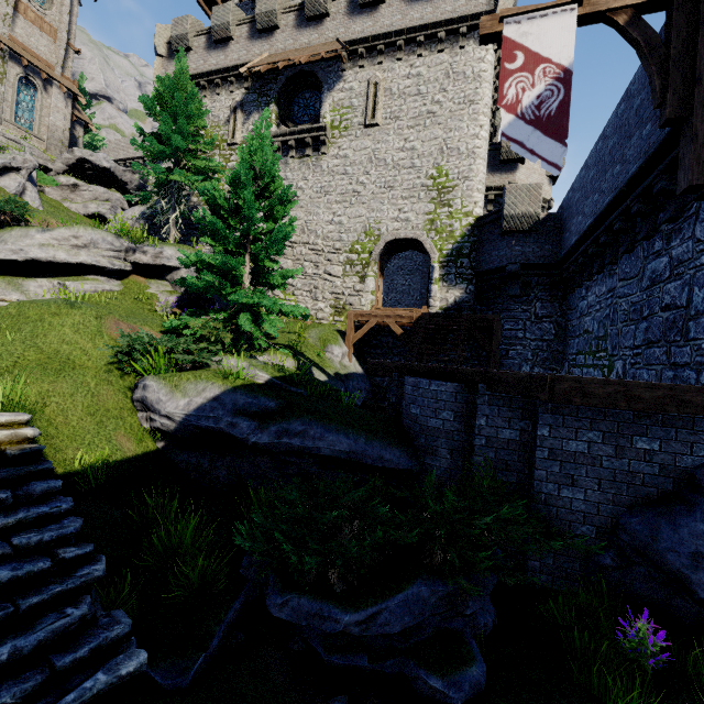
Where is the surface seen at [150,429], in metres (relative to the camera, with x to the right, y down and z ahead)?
(-4.13, 1.59, 7.20)

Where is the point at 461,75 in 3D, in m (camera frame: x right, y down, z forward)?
(5.21, -13.18, 16.77)

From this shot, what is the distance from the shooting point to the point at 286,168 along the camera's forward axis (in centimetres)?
1955

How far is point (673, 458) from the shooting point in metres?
5.30

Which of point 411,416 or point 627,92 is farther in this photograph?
point 627,92

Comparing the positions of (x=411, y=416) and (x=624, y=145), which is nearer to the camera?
(x=411, y=416)

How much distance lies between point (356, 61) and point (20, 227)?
17244mm

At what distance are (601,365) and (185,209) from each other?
1909 cm

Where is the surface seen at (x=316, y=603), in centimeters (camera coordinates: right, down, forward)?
(-43, 300, 420)

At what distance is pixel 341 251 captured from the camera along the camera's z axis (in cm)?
1830

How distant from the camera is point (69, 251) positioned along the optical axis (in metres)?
11.7

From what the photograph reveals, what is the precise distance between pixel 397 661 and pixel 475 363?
1258cm

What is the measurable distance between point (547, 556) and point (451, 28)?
71.2 feet

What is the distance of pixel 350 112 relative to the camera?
18.5 metres

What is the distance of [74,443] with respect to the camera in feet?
20.6

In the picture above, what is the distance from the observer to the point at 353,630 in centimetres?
404

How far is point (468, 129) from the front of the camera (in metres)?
16.6

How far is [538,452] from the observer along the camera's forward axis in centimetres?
587

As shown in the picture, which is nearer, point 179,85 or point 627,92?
point 627,92

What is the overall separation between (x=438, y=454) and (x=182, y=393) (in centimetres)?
535

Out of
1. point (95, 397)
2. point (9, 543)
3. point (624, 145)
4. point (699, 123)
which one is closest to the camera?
point (9, 543)

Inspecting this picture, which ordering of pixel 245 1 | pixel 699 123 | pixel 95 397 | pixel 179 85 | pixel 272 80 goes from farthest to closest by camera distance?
1. pixel 245 1
2. pixel 272 80
3. pixel 179 85
4. pixel 95 397
5. pixel 699 123

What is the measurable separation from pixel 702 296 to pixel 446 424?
475cm
